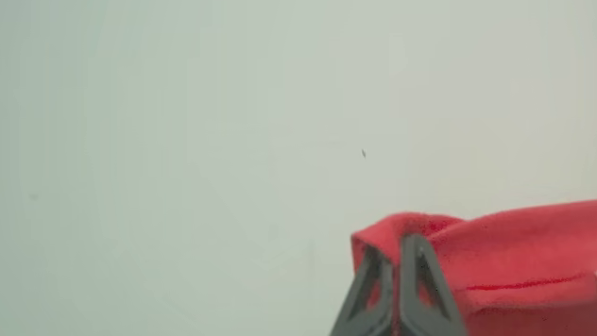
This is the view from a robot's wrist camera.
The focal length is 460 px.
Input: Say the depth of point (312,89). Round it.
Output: Roughly 58 cm from the viewpoint.
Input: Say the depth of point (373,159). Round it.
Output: Roughly 58 cm from the viewpoint.
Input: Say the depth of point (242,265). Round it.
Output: Roughly 60 cm from the viewpoint.
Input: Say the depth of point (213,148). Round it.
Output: Roughly 59 cm from the viewpoint.
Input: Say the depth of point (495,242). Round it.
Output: Roughly 11 cm from the viewpoint.
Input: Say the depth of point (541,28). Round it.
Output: Roughly 56 cm from the viewpoint.
